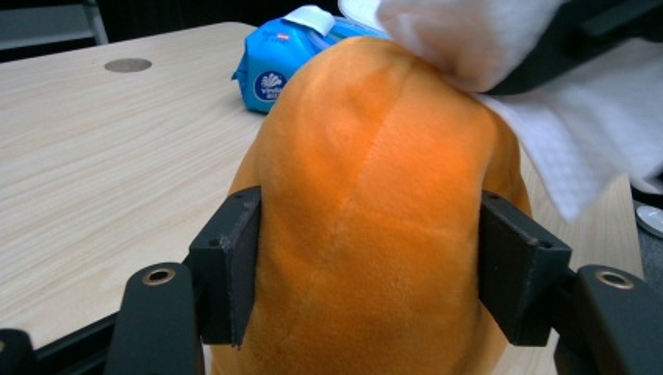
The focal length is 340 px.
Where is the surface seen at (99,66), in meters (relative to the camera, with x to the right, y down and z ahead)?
(-0.266, -0.139, 0.385)

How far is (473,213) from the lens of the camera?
0.08 m

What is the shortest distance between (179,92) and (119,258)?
0.22 m

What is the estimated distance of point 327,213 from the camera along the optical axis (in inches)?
2.99

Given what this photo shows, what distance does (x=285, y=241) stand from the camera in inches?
3.13

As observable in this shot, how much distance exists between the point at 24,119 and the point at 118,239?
0.18 meters

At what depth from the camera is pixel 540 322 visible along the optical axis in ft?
0.23

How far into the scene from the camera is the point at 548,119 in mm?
100

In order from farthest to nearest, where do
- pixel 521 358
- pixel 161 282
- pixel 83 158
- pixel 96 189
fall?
pixel 83 158, pixel 96 189, pixel 521 358, pixel 161 282

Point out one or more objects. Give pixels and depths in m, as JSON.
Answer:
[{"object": "wipe", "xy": [548, 117], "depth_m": 0.099}]

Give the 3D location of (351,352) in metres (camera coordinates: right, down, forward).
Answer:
(0.004, 0.034, 0.070)

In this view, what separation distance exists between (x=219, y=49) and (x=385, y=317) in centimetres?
48.4

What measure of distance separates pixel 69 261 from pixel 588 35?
236 millimetres

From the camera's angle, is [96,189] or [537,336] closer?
[537,336]

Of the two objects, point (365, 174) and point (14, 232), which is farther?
point (14, 232)

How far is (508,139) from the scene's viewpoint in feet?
0.30

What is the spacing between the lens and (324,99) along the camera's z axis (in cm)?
8.3

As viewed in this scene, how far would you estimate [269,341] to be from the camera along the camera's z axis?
0.248ft
